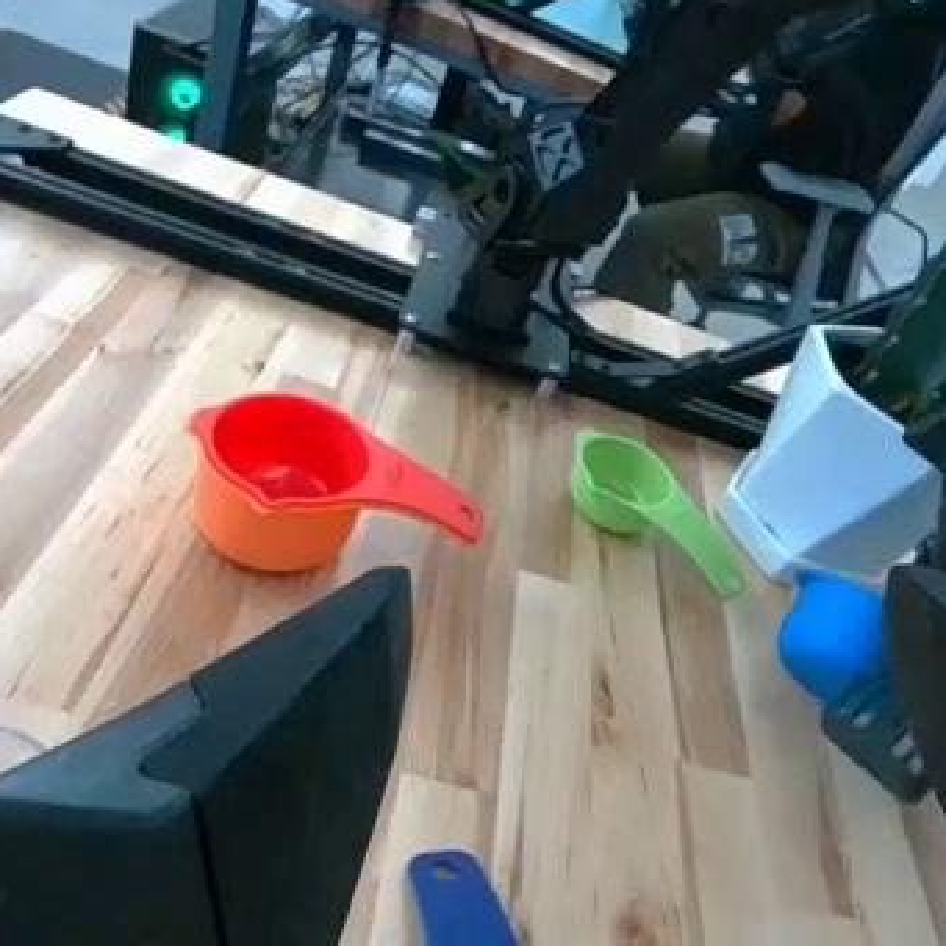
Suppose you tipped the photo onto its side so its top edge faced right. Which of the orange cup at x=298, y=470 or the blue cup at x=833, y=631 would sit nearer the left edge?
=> the blue cup
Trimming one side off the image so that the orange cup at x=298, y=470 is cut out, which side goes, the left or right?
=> left
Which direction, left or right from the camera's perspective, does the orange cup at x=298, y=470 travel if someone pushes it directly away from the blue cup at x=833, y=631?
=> left
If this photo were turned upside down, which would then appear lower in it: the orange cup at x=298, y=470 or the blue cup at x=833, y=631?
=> the orange cup
